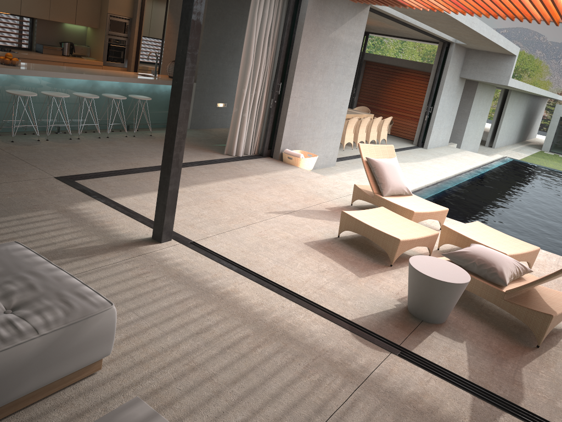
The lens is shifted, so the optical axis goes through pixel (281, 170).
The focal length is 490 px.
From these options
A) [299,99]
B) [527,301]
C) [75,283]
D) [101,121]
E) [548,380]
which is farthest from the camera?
[299,99]

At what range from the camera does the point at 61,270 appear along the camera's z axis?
268 cm

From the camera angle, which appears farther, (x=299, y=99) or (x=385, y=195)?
(x=299, y=99)

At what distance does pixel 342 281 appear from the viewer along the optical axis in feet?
13.7

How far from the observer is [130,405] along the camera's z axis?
2023 mm

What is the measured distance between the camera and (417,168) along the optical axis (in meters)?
11.6

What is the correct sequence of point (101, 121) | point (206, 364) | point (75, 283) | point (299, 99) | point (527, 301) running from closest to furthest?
point (75, 283), point (206, 364), point (527, 301), point (101, 121), point (299, 99)

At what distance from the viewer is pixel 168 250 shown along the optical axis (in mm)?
4080

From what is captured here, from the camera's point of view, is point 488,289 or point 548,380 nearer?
point 548,380

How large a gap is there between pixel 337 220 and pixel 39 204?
3.18m

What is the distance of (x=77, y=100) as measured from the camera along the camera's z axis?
24.6ft

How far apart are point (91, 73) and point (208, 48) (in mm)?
2434

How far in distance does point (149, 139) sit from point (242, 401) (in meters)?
5.97

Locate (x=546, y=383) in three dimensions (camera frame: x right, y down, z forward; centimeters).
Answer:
(178, 142, 324)

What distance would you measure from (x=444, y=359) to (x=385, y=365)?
1.66 ft

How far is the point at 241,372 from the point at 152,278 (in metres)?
1.15

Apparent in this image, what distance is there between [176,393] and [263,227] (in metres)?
2.67

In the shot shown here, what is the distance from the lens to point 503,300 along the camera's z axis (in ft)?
12.7

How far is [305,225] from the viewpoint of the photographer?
212 inches

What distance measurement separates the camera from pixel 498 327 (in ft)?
12.7

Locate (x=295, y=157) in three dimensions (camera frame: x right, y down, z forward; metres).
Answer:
(0.24, -0.20, 8.10)

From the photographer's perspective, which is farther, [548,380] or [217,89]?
[217,89]

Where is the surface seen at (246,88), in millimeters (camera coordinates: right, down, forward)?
(-548, -1281, 7632)
